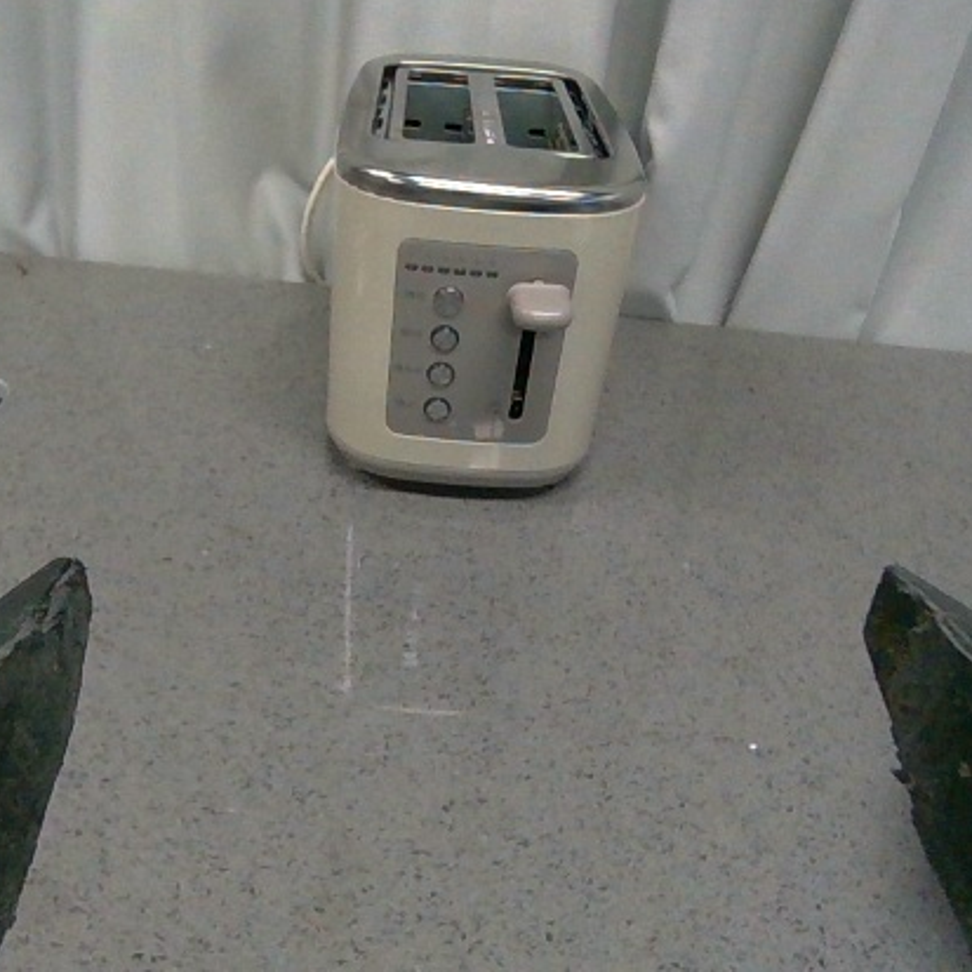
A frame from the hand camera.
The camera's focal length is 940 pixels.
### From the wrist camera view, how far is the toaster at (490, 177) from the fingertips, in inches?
The gap is 13.8 inches.

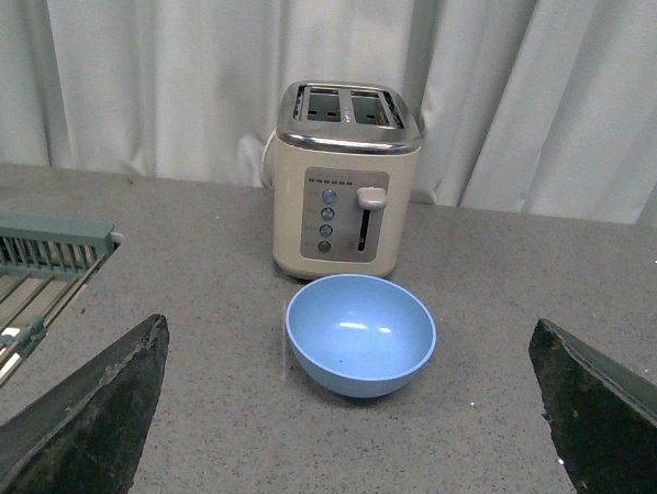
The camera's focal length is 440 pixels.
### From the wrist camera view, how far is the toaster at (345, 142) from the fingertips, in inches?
The gap is 13.6 inches.

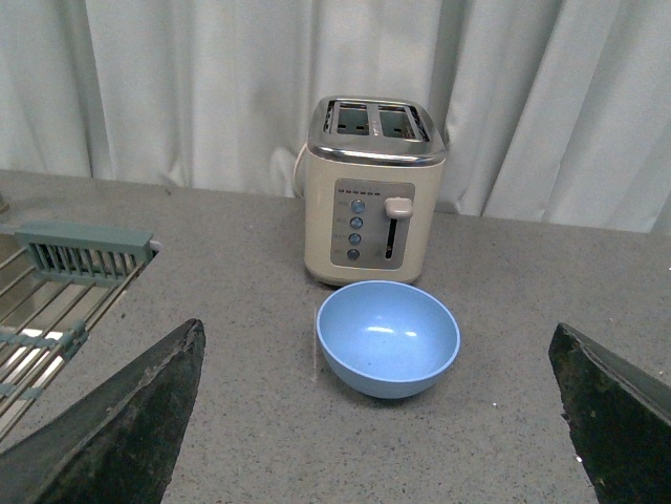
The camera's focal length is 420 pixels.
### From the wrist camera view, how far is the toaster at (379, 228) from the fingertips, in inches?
The gap is 14.5 inches.

